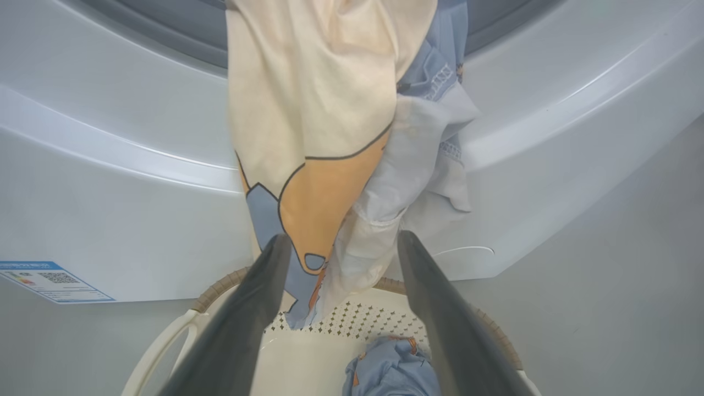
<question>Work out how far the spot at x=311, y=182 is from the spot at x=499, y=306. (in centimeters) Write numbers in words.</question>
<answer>Thirty-eight centimetres.</answer>
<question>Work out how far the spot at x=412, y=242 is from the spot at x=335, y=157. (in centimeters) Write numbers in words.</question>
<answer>Six centimetres.</answer>
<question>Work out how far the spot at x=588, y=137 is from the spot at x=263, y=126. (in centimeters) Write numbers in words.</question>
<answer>Nineteen centimetres.</answer>
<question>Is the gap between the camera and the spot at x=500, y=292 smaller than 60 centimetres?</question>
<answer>Yes.</answer>
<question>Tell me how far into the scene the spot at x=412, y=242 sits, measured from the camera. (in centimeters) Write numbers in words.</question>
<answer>Nine centimetres.</answer>
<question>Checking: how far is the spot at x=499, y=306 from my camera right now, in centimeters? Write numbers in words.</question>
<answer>Thirty-nine centimetres.</answer>
